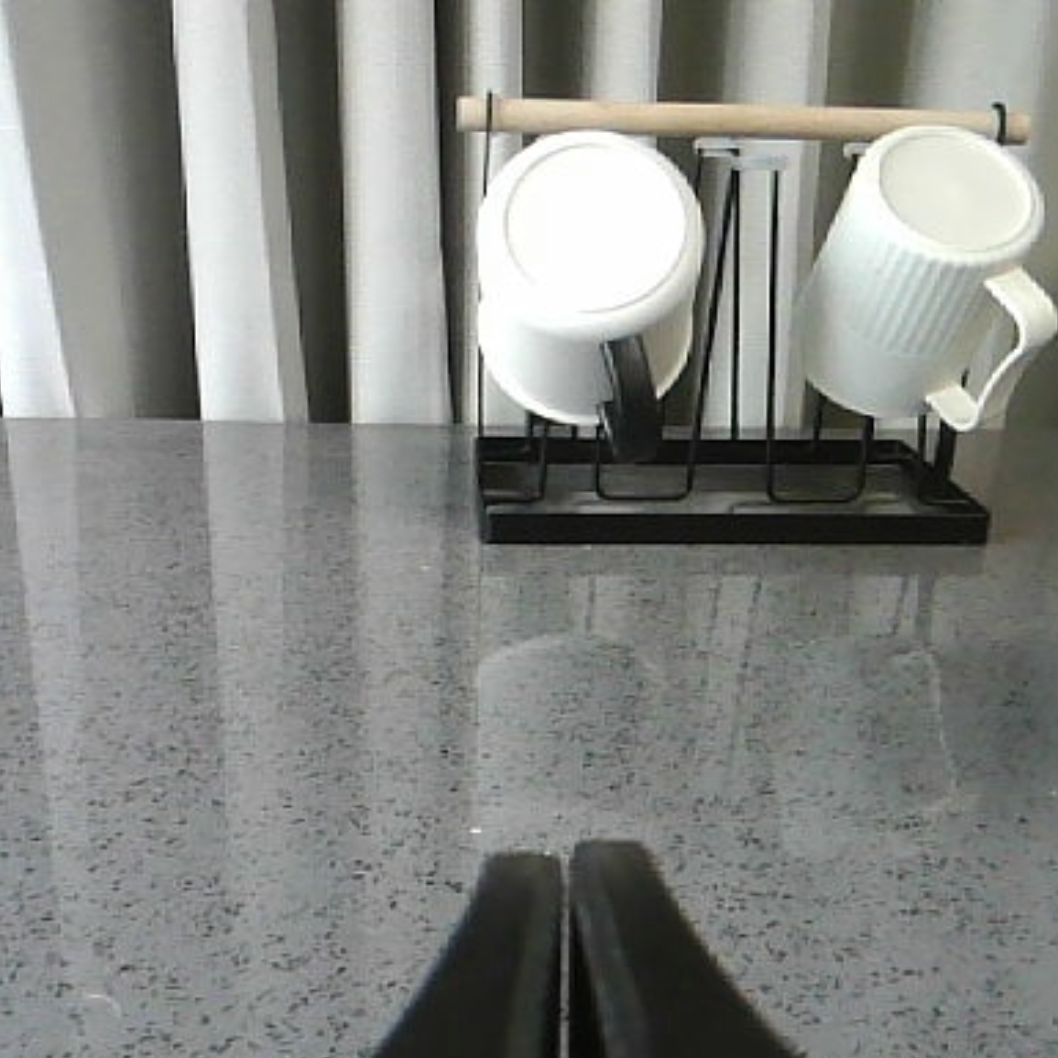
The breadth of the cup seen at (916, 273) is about ten centimetres.
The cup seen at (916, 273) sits fifty-two centimetres from the camera.
